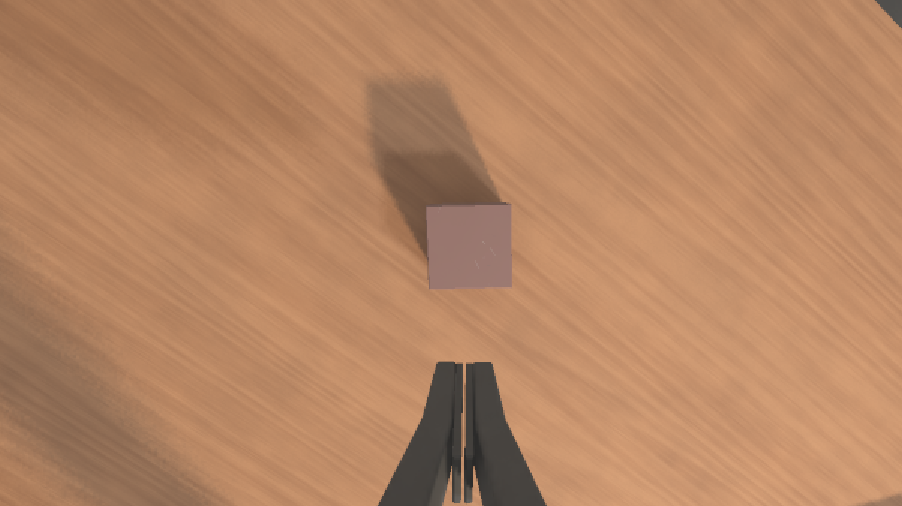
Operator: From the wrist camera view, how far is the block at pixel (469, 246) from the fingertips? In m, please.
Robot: 0.085 m.
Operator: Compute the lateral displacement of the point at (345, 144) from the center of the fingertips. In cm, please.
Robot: Left by 6.7 cm.
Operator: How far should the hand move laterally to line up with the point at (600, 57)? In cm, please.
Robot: Right by 7.1 cm.
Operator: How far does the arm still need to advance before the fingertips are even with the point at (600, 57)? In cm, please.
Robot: 15.4 cm.
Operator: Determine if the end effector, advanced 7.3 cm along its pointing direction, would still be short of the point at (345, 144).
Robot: Yes.
